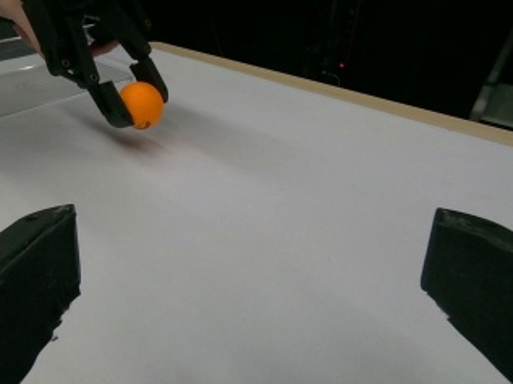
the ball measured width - 3.0 cm
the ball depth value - 28.9 cm
